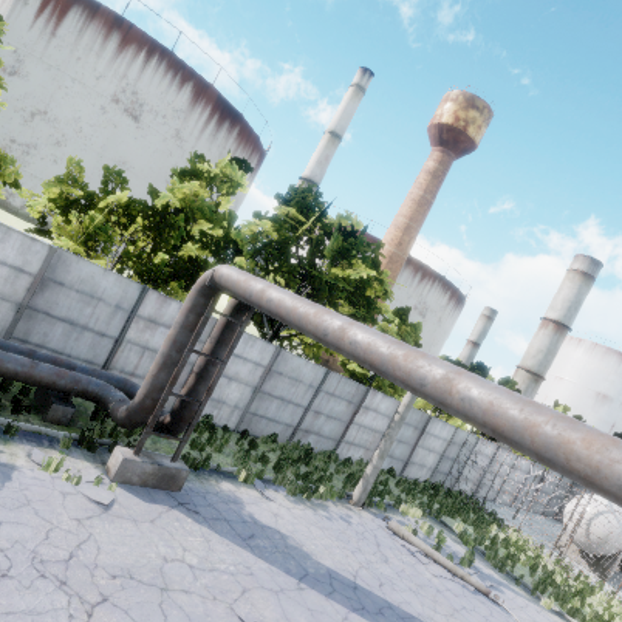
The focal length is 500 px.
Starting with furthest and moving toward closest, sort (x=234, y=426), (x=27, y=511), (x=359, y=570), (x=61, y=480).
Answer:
1. (x=234, y=426)
2. (x=359, y=570)
3. (x=61, y=480)
4. (x=27, y=511)

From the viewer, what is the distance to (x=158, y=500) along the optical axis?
10842 millimetres

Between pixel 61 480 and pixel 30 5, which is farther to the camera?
pixel 30 5

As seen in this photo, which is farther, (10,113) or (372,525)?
(10,113)

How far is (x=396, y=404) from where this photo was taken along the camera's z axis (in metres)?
24.7

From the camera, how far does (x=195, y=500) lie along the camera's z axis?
11.7 metres

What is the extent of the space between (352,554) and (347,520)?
245 centimetres

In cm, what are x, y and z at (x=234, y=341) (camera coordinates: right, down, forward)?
(-182, 73, 1174)

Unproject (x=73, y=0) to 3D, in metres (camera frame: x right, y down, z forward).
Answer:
(-31.74, -41.31, 67.48)

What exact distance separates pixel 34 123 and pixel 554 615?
76916 mm

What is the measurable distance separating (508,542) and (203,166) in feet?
72.6

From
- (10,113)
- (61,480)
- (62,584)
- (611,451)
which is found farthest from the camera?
(10,113)

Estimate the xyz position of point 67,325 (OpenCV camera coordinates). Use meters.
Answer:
(-7.14, 0.45, 14.43)

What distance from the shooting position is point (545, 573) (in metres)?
20.1

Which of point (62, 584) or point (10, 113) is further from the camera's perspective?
point (10, 113)

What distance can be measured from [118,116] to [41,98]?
9817 mm

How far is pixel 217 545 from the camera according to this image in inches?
403

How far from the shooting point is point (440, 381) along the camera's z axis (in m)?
6.10

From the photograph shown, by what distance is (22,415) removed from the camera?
1156 cm

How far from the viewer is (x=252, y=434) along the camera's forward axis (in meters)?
19.7

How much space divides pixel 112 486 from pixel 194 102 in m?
75.2

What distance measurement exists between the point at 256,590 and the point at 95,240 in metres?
13.9

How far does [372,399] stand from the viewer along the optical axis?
23.5 meters
